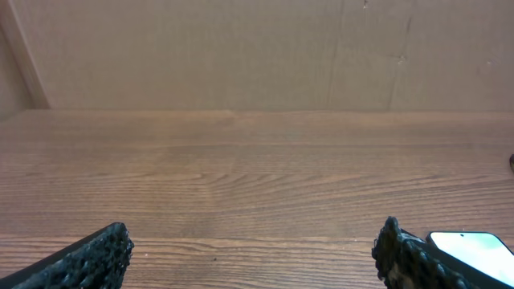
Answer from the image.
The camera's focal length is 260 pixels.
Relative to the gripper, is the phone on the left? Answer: No
